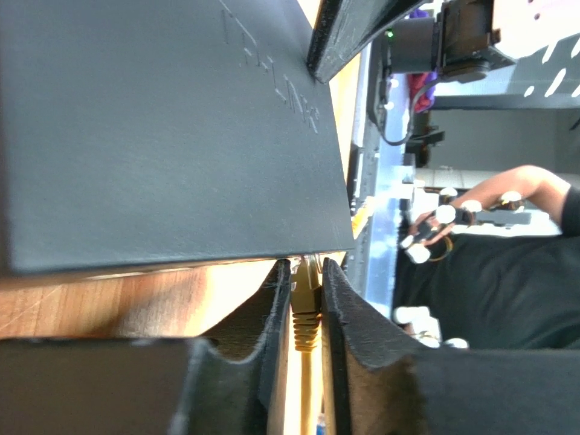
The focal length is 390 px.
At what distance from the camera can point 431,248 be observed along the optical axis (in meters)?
1.029

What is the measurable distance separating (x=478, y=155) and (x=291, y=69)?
507.9 cm

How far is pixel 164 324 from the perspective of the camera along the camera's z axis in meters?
0.130

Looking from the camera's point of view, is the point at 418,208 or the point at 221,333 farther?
the point at 418,208

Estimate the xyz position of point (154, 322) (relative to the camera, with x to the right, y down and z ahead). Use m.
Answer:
(-0.043, 0.033, 0.126)

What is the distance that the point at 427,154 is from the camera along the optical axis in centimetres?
496.4

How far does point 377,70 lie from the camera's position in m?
0.451

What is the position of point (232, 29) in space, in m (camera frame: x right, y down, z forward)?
(-0.015, -0.049, 0.103)

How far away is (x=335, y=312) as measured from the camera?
93mm

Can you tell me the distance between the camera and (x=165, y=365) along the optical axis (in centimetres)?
3.2

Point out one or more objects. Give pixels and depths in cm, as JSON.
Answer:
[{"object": "yellow plug", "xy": [306, 307], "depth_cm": 12.7}]

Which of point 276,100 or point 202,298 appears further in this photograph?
point 202,298

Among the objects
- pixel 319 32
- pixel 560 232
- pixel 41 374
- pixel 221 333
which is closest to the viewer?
pixel 41 374

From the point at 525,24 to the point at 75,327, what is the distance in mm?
434

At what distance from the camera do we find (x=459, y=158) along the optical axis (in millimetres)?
4723

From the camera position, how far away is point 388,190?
2.217 ft

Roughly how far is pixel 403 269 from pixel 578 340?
16.26 inches

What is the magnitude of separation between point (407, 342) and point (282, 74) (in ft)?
0.319
